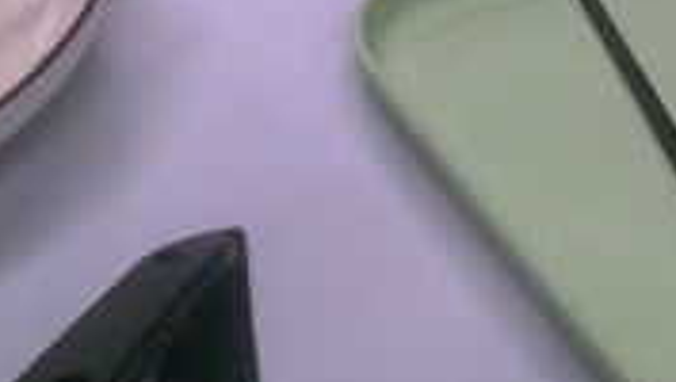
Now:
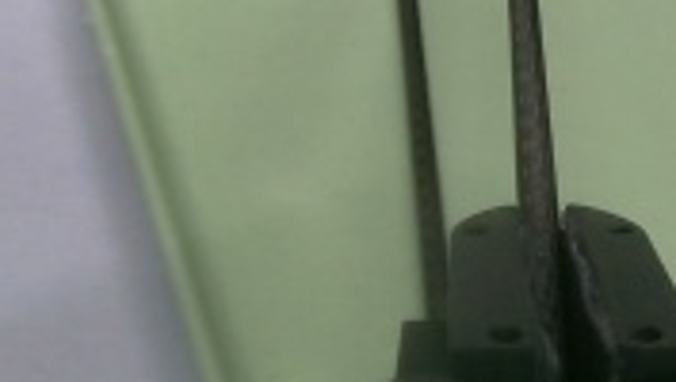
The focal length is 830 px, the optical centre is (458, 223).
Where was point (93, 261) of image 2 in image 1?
[476, 319]
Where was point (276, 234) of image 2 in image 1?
[610, 269]
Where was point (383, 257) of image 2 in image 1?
out of view
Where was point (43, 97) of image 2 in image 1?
[386, 202]
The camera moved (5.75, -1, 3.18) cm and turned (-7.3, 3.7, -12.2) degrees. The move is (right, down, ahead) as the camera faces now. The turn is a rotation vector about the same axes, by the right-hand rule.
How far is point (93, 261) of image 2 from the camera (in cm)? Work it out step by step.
Match in image 1: (476, 319)
Lens distortion: small
With the camera's turn undone = (476, 319) rotated by (7.3, -3.7, 12.2) degrees = (413, 210)
Parallax in x = 413 − 93 = 320 px
Pixels from centre = 413 − 458 = -45 px
Depth = (focal length × move right − pixels from centre × move ahead) ÷ parallax = (830 × 5.75 − (-45) × 3.18) ÷ 320 = (4772.5 − (-143.1)) ÷ 320 = 4915.6 ÷ 320 = 15.4 cm
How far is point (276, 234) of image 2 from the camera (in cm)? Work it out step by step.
Match in image 1: (610, 269)
Lens distortion: small
With the camera's turn undone = (610, 269) rotated by (7.3, -3.7, 12.2) degrees = (554, 189)
Parallax in x = 554 − 276 = 278 px
Pixels from centre = 554 − 458 = 96 px
Depth = (focal length × move right − pixels from centre × move ahead) ÷ parallax = (830 × 5.75 − 96 × 3.18) ÷ 278 = (4772.5 − 305.28) ÷ 278 = 4467.22 ÷ 278 = 16.1 cm
